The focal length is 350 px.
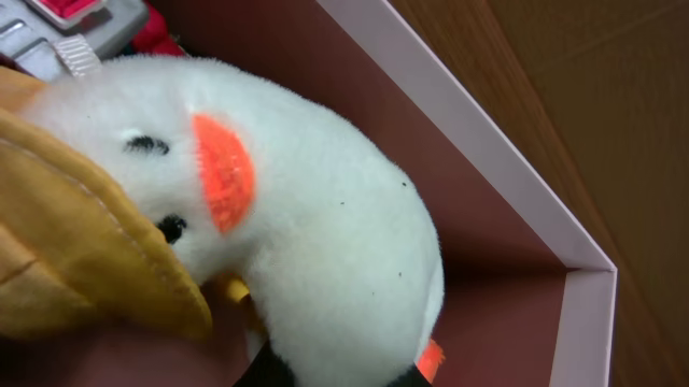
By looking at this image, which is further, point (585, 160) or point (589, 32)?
point (585, 160)

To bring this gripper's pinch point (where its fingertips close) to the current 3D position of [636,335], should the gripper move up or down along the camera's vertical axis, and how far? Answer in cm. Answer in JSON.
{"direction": "down", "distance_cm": 9.1}

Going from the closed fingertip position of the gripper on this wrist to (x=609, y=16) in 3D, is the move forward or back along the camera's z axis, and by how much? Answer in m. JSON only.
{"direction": "forward", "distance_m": 0.140}

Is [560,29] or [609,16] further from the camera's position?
[560,29]

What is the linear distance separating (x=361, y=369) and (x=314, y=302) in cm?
1.5

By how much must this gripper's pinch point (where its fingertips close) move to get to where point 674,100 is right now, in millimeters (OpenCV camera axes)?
(227, -97, 141)

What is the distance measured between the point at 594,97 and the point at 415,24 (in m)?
0.157

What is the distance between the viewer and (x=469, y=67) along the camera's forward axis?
9.83 inches

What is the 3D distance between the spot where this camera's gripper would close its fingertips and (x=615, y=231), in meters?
0.327

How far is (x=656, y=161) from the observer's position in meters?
0.262

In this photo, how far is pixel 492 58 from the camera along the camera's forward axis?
0.268m

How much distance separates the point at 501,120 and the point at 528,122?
37 millimetres

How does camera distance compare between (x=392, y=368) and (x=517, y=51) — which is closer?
(x=392, y=368)

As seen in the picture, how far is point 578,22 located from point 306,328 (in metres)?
0.293

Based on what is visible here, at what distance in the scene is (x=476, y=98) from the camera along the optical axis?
24.5 centimetres

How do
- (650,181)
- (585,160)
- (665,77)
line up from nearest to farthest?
(665,77)
(650,181)
(585,160)

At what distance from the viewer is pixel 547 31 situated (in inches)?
10.39

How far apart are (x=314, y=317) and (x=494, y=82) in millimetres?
254

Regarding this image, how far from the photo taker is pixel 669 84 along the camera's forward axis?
0.234 m

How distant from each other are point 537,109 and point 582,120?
0.035 m

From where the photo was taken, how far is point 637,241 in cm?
30.2

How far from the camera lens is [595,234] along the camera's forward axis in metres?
0.299

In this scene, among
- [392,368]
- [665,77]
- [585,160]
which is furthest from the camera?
[585,160]

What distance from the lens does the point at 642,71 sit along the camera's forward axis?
0.785ft

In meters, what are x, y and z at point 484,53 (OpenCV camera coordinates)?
(0.109, -0.106, 0.264)

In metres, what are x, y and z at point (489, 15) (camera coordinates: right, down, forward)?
(0.119, -0.142, 0.278)

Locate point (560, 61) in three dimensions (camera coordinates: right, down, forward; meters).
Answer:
(0.170, -0.102, 0.269)
